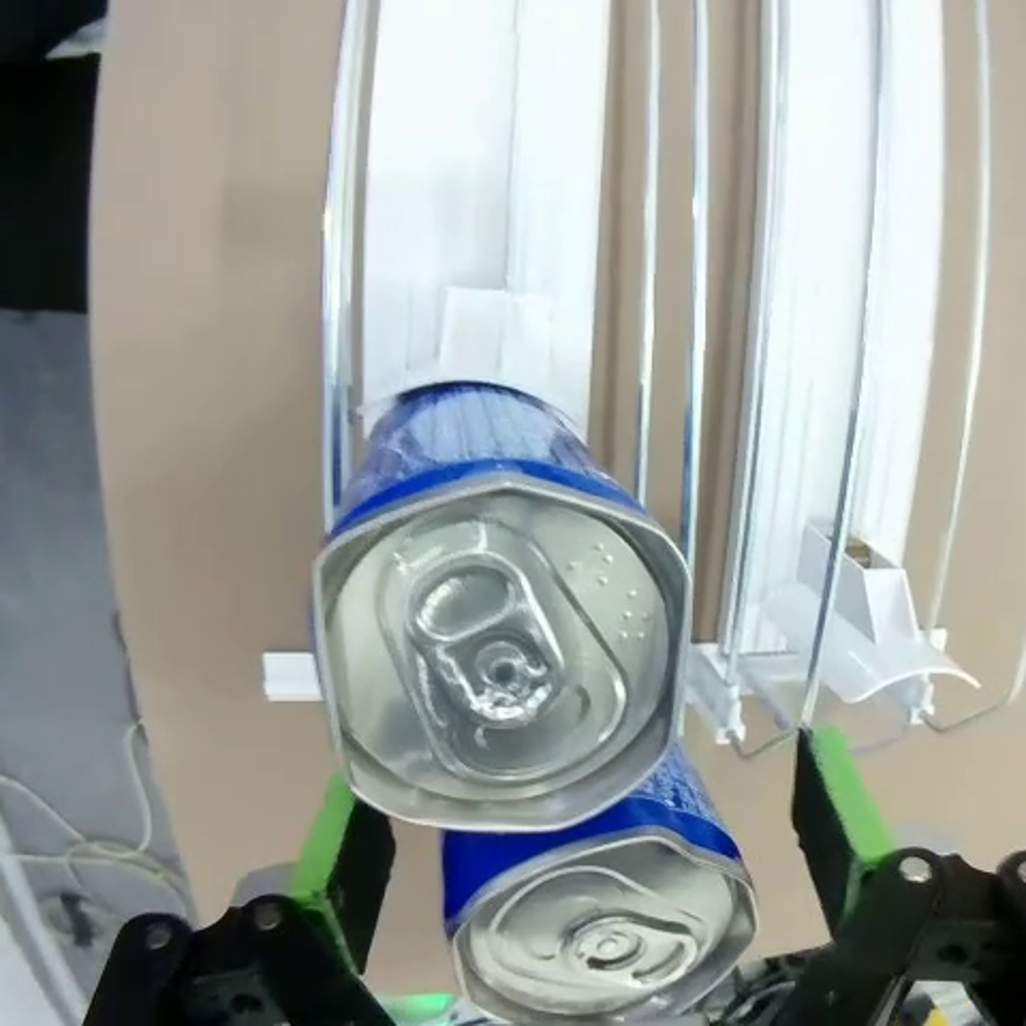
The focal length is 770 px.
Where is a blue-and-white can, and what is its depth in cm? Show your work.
Pixel: (501, 599)
Opposite edges: (315, 608), (687, 608)
Size in pixels = 687 - 315 = 372 px
True size: about 4.7 cm
Distance from the camera = focal length * true size / size in pixels = 770 * 4.7 / 372 = 9.7 cm
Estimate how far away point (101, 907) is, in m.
1.281
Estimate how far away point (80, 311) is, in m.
0.620
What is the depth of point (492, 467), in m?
0.093
